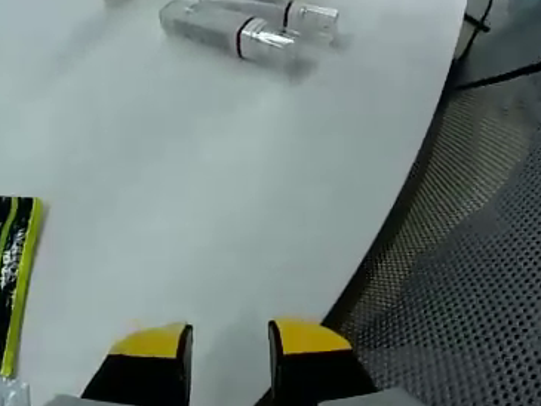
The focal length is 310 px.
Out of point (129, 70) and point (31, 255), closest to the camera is point (31, 255).
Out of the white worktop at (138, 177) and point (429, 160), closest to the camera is the white worktop at (138, 177).
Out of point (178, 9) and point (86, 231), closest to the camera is point (86, 231).
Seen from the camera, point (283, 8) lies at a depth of 0.21 meters.
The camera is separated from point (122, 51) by 0.22 meters.
